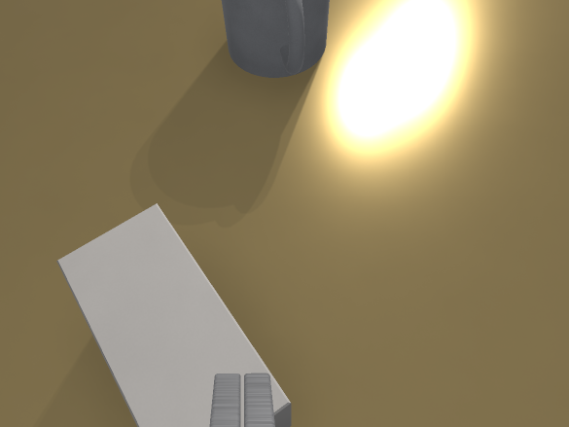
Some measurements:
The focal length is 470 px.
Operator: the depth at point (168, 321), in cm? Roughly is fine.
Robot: approx. 19 centimetres
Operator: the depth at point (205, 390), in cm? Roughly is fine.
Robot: approx. 18 centimetres
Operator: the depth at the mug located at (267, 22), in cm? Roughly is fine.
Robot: approx. 32 centimetres
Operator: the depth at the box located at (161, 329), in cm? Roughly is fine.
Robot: approx. 19 centimetres
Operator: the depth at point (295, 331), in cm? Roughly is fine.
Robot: approx. 26 centimetres
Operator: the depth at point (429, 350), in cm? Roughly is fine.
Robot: approx. 25 centimetres
